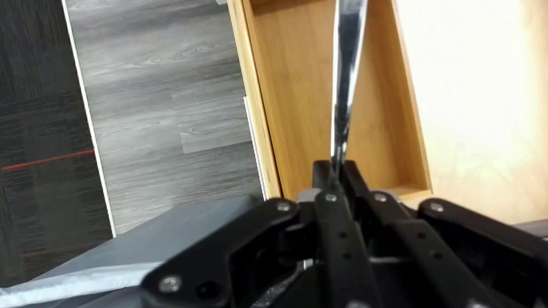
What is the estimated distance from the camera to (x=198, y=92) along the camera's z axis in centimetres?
113.7

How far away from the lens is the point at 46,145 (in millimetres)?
1212

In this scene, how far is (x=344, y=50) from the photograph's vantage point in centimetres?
14.4

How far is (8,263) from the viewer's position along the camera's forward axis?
1246 millimetres

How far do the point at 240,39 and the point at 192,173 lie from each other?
0.875m

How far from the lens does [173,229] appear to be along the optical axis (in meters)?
0.770

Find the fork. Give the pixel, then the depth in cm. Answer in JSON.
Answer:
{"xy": [350, 43], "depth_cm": 14.3}

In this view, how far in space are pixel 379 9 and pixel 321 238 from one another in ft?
1.137

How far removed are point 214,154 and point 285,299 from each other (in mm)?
1086

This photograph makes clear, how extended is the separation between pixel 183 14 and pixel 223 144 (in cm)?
44.7

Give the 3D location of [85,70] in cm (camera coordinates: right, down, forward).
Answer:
(-64.0, -28.2, 115.7)

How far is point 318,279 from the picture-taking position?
8.8 centimetres

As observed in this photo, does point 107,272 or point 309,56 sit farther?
point 107,272

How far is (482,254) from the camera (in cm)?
10.8

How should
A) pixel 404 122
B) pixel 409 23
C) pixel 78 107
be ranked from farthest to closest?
1. pixel 78 107
2. pixel 409 23
3. pixel 404 122

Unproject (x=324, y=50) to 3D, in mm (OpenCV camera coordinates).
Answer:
(59, -122, 399)

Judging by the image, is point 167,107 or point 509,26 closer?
point 509,26

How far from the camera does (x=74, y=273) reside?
47.7 cm
